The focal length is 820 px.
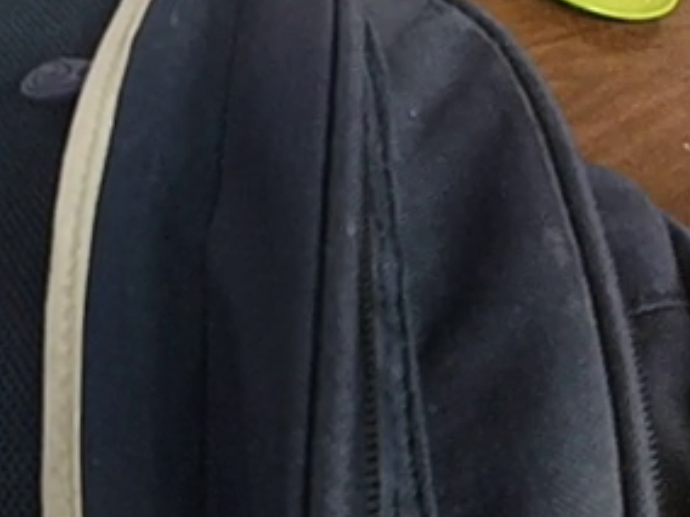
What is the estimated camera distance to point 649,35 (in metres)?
0.594

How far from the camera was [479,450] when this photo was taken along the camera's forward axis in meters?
0.105

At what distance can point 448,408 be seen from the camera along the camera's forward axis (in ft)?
0.361

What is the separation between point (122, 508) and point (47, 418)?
0.021m

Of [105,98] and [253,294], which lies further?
[105,98]

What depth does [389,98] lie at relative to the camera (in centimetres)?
13.5

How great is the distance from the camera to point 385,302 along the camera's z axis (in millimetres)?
113

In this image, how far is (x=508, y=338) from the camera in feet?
0.369

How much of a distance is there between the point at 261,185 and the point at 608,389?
57mm

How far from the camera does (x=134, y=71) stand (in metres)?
0.149

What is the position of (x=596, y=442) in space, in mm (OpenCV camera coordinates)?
(33, 23, 101)

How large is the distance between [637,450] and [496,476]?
0.75 inches

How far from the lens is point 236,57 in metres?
0.142

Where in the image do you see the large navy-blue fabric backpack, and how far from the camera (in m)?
(236, 343), 0.112 m

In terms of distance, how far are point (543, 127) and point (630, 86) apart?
1.517 feet

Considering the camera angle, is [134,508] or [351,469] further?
[134,508]

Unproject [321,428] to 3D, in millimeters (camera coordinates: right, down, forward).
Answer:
(-3, 19, 91)
